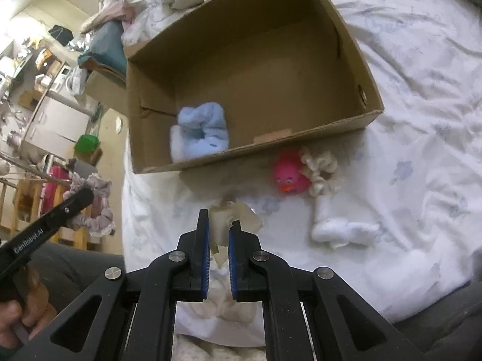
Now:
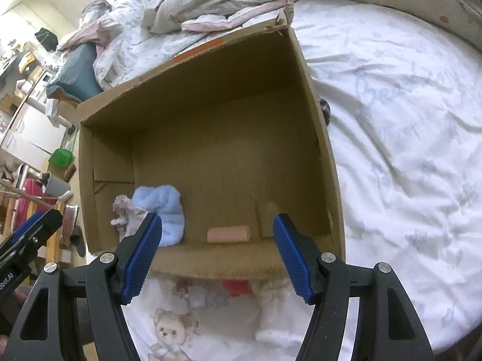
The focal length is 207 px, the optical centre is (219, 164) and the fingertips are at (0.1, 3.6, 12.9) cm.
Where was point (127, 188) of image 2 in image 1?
[170, 119]
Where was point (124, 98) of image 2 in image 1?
[166, 33]
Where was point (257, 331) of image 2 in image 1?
[312, 228]
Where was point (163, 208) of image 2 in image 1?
[207, 123]
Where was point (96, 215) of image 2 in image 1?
[141, 137]
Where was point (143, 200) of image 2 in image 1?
[188, 115]
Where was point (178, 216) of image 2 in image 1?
[223, 132]
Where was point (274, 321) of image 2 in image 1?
[329, 211]
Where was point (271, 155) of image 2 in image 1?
[301, 68]
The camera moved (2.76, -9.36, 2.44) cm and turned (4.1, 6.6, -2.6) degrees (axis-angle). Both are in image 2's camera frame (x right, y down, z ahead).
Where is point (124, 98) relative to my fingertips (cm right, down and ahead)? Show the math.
Match in image 1: (166, 33)
Lens distortion: too large to triangulate
Depth ≈ 20.6 cm
Right of the camera ≈ -10.6 cm
Down from the camera ≈ -7.4 cm
From the fingertips = (right, down, depth) - fingertips = (-10.6, -7.4, 20.6) - (0.1, 3.6, 12.9) = (-10.7, -11.0, 7.7) cm
Between the fingers? no
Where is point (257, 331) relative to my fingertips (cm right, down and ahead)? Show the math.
Match in image 1: (312, 228)
Lens distortion: too large to triangulate
Depth ≈ 15.9 cm
Right of the camera ≈ 3.9 cm
Down from the camera ≈ 17.1 cm
From the fingertips = (right, down, depth) - fingertips = (3.9, 17.1, 15.9) - (0.1, 3.6, 12.9) = (3.8, 13.5, 3.0) cm
Between the fingers? no
